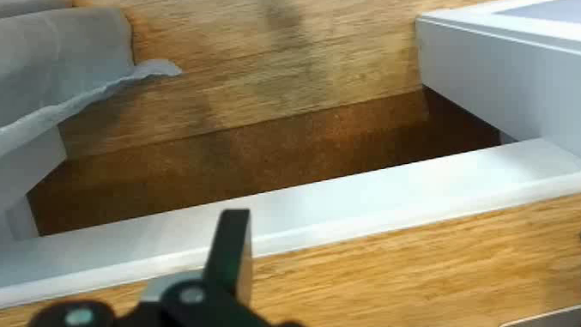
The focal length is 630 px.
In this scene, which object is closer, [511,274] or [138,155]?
[511,274]

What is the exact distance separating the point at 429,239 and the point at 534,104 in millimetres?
260

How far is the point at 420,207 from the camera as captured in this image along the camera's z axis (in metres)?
0.613

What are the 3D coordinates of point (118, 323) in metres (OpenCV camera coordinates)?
(-0.031, 0.029, 0.114)

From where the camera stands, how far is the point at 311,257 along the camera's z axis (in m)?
0.607

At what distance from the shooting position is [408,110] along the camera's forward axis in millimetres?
1322

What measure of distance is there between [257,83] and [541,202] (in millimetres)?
792

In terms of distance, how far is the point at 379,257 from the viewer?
0.611 meters

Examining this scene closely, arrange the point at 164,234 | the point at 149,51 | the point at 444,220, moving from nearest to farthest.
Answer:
the point at 444,220 < the point at 164,234 < the point at 149,51

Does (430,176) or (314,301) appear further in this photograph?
(430,176)

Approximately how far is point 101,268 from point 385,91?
831 millimetres

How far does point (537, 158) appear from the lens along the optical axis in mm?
681

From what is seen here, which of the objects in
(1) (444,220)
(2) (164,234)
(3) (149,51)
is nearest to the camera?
(1) (444,220)

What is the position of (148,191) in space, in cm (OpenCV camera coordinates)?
(-30.3, 6.1, 135.7)

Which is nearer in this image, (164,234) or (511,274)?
(511,274)

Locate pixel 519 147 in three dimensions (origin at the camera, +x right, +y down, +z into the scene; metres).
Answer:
(0.269, -0.019, 0.734)

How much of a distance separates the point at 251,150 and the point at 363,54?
308 millimetres

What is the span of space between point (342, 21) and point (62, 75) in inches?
22.92

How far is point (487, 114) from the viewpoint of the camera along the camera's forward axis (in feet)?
3.032

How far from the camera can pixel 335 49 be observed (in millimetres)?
1288

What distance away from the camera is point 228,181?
1355 mm

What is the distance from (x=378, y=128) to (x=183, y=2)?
0.474 m

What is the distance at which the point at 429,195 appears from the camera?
63.5 cm
